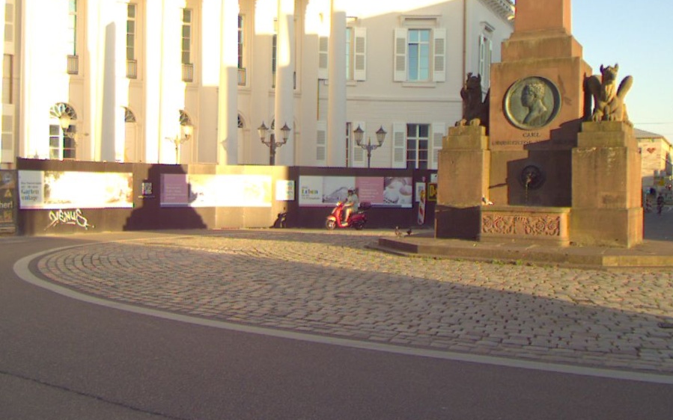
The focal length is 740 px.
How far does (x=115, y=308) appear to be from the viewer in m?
7.93

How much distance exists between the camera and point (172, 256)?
44.9 ft

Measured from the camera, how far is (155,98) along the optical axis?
120 feet

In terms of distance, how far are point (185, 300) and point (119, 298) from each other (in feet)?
2.77

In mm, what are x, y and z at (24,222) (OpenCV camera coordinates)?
(-10471, 427, 23577)

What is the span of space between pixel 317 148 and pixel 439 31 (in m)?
9.45

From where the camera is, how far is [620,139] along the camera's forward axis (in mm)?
15338

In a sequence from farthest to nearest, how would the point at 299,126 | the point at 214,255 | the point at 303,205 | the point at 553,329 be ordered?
the point at 299,126 → the point at 303,205 → the point at 214,255 → the point at 553,329

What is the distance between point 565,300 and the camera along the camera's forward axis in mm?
9338

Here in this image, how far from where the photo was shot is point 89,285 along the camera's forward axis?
9689 mm

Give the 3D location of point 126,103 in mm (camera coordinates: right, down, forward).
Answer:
(-10576, -5163, 36007)

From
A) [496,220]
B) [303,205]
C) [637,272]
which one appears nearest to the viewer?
[637,272]

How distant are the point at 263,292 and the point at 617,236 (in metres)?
8.17

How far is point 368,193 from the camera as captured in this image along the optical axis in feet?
107

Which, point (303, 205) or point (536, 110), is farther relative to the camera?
point (303, 205)

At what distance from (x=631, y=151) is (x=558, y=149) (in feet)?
6.60

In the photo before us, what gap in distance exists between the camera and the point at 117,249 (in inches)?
589

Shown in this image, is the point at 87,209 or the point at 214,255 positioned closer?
the point at 214,255

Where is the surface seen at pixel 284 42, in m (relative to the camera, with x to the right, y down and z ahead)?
(-2.60, -7.94, 36.24)

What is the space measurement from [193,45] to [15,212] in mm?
16865

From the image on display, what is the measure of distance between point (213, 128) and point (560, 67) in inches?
996

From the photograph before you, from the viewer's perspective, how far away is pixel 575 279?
443 inches

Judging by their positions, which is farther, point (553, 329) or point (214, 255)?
point (214, 255)
